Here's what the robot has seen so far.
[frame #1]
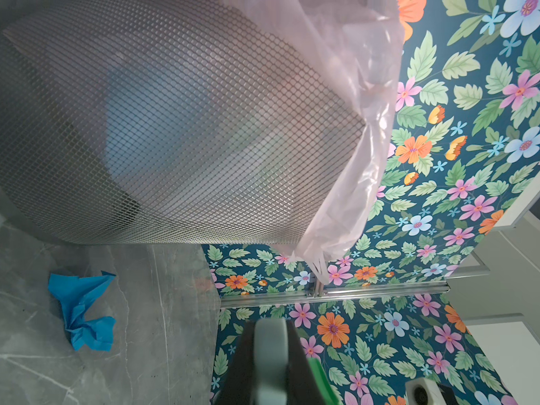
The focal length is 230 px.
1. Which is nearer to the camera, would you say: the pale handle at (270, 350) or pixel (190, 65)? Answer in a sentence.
Between the pale handle at (270, 350) and pixel (190, 65), the lens is nearest to the pale handle at (270, 350).
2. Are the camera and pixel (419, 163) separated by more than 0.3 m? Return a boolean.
True
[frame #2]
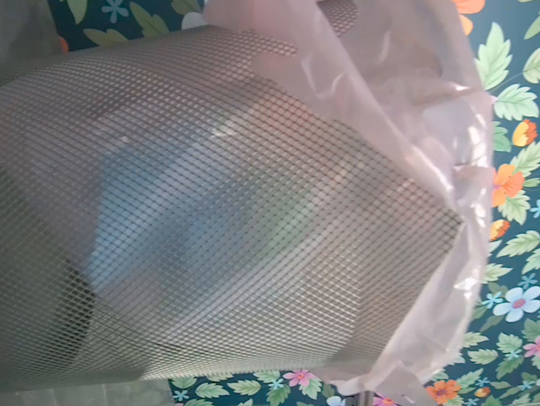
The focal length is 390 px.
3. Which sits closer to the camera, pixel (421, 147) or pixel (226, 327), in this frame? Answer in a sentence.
Of pixel (421, 147) and pixel (226, 327), the one in front from the camera's view is pixel (421, 147).
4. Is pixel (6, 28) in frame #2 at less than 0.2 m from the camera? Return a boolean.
False
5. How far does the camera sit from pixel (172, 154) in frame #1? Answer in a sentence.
The depth of pixel (172, 154) in frame #1 is 0.163 m.
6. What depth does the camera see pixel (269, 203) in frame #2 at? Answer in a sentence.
The estimated depth of pixel (269, 203) in frame #2 from the camera is 0.188 m.
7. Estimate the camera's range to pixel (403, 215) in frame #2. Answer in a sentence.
Along the camera's viewing axis, pixel (403, 215) in frame #2 is 0.176 m out.
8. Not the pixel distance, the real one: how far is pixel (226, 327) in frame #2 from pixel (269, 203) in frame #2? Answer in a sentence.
Pixel (269, 203) in frame #2 lies at a distance from pixel (226, 327) in frame #2 of about 0.071 m.
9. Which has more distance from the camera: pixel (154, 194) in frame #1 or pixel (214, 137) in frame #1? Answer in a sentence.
Between pixel (214, 137) in frame #1 and pixel (154, 194) in frame #1, the more distant from the lens is pixel (154, 194) in frame #1.
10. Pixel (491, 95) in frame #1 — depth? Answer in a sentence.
The z-distance from the camera to pixel (491, 95) in frame #1 is 0.477 m.
